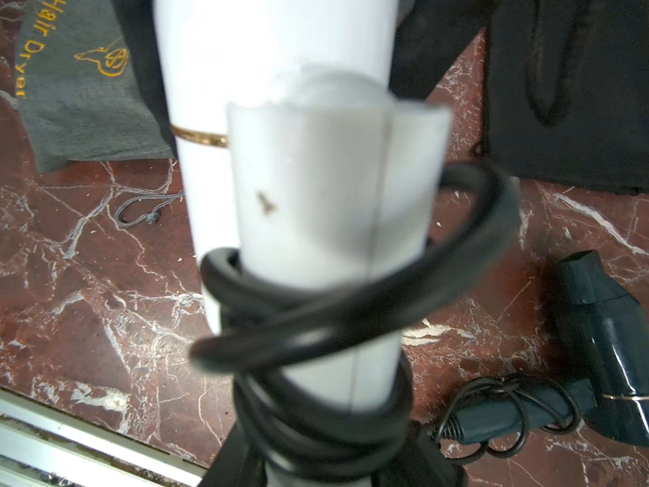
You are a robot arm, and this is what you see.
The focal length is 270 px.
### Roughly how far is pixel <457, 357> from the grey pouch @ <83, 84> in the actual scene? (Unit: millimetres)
409 millimetres

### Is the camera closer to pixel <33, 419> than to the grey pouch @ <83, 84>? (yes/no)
No

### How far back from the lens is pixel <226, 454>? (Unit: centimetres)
6.5 centimetres

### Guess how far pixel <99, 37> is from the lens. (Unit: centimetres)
23.1 centimetres

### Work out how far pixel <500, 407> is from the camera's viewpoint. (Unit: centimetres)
26.0 centimetres

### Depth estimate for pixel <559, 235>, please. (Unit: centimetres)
32.1 centimetres

